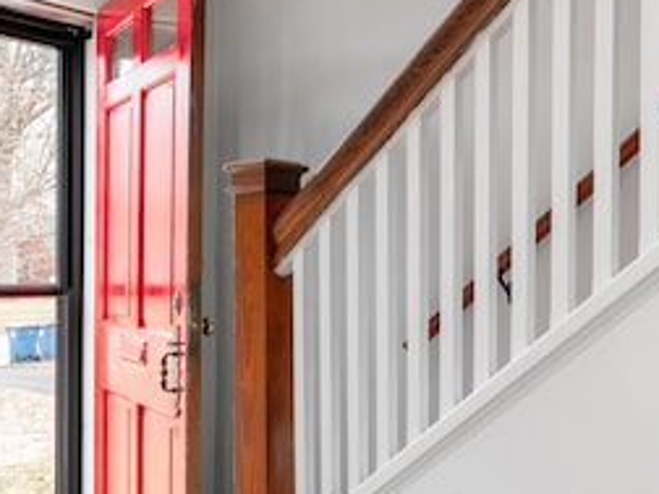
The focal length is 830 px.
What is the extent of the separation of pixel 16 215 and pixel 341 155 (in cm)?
184

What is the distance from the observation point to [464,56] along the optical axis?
4.92 ft

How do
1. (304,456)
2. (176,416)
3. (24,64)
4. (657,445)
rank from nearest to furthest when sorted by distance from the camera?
1. (657,445)
2. (304,456)
3. (176,416)
4. (24,64)

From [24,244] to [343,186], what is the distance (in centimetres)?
185

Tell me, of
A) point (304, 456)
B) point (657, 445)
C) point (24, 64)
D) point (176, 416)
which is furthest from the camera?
point (24, 64)

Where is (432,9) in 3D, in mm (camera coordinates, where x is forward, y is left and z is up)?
(2672, -328, 756)

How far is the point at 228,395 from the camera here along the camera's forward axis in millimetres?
3286

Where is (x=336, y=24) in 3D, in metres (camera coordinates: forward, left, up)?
(2.96, -0.02, 0.78)

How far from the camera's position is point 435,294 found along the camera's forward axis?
247 cm

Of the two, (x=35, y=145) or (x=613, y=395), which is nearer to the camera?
(x=613, y=395)

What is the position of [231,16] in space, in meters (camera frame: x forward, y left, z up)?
(3.37, 0.40, 0.92)

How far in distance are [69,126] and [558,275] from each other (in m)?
2.32

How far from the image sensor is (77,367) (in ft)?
10.4

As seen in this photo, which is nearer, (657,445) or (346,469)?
(657,445)

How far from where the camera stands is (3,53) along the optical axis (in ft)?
9.98

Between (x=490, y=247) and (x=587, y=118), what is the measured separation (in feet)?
3.19

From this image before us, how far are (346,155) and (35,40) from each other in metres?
1.90

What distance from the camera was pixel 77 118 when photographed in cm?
319

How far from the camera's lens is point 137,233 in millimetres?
2683

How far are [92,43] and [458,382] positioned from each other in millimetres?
2171

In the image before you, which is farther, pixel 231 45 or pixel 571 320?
pixel 231 45

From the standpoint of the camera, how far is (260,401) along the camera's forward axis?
69.7 inches

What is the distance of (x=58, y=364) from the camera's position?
3160 millimetres
